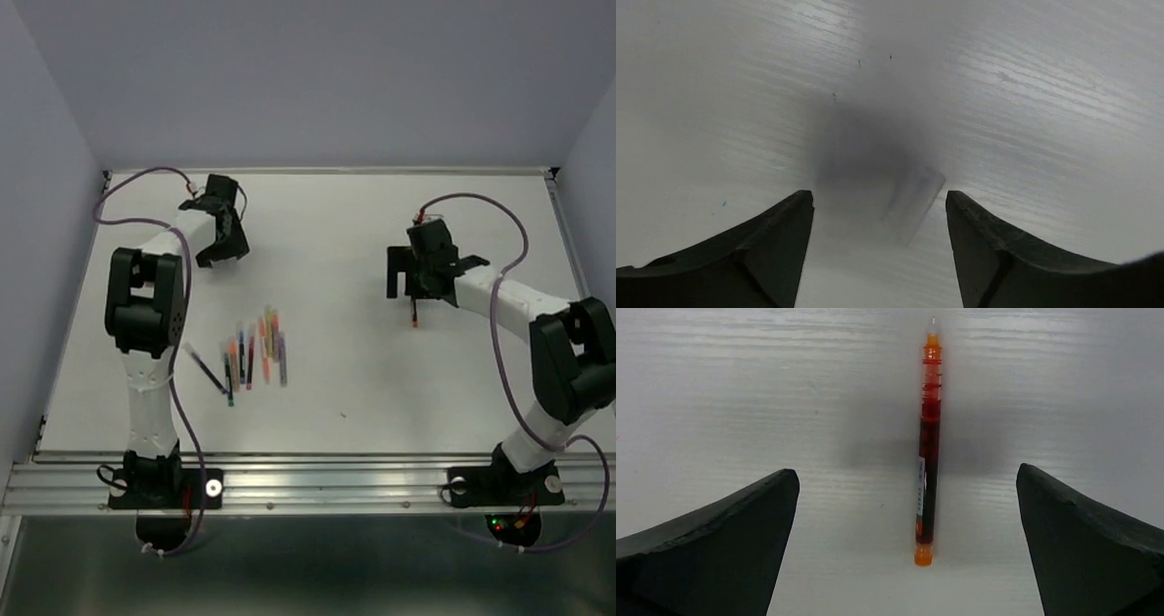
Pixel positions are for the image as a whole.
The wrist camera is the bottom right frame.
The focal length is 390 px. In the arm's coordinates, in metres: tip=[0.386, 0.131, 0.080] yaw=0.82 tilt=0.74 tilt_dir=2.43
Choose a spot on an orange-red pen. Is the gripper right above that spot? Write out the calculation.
Orange-red pen: pixel (928, 452)
Where the gripper would land: (912, 451)
Offset right in the picture ~ 0.008 m
Offset up in the picture ~ 0.000 m
Picture right, in the arm's axes = (cos(yaw), sin(yaw)) = (cos(0.82), sin(0.82)) = (0.682, 0.731)
Picture up, in the arm's axes = (-sin(yaw), cos(yaw)) = (-0.731, 0.682)
Move = offset right * picture right + offset up * picture up = 0.008 * (0.682, 0.731) + 0.000 * (-0.731, 0.682) = (0.005, 0.006) m
Goal = tip + move = (0.386, 0.131) + (0.005, 0.006) = (0.391, 0.137) m
Length of the move = sqrt(0.005**2 + 0.006**2) = 0.008 m
Lined up (within 0.02 m)? 0.008 < 0.02, so yes
